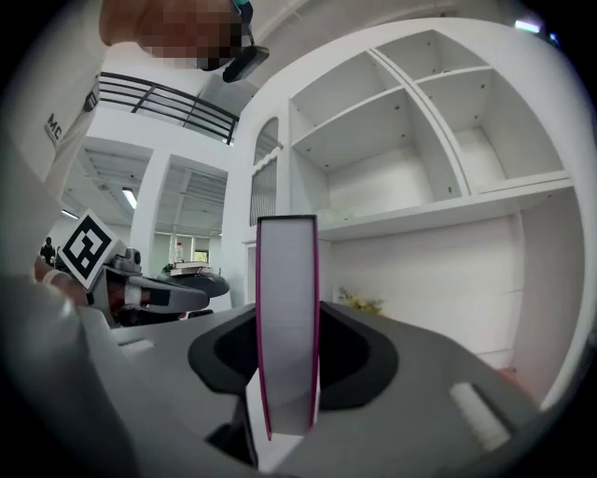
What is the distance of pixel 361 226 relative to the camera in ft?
0.984

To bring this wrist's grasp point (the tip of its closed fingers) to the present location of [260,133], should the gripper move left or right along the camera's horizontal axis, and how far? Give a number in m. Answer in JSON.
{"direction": "left", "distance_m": 0.176}

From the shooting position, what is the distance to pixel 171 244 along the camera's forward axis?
4.168m

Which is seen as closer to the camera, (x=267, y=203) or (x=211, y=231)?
(x=267, y=203)

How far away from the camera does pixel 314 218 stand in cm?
7.9

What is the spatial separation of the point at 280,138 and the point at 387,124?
1.242ft

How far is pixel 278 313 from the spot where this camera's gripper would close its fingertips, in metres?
0.037

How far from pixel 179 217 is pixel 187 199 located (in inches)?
58.93

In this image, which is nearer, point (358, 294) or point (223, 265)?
point (358, 294)

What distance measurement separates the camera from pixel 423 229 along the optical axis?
347mm

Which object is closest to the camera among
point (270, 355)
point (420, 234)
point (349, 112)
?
point (270, 355)

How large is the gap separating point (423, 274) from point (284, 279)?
488 mm

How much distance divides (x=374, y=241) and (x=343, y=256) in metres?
0.131

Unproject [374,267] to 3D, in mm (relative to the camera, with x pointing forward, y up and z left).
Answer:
(450, -111, -269)

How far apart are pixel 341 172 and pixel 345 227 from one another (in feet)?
1.250

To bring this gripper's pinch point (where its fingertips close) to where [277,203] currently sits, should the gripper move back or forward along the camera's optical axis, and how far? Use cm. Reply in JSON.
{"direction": "forward", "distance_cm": 33.7}

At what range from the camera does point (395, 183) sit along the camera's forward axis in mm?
421

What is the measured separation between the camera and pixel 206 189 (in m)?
2.258

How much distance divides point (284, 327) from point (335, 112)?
84.2 cm

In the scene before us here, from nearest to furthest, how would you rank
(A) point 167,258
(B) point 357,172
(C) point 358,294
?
(C) point 358,294
(B) point 357,172
(A) point 167,258

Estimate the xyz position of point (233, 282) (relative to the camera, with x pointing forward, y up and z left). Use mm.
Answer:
(1165, -417, 568)

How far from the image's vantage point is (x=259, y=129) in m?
0.619

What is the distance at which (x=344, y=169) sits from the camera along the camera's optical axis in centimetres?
56.4

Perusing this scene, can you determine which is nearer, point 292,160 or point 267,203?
point 292,160

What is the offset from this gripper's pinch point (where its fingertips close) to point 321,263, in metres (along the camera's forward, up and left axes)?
(0.374, -0.044, -0.090)

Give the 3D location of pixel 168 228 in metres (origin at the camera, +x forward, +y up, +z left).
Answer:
(3.938, 0.262, 4.524)

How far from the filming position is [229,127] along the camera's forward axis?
6.186 feet
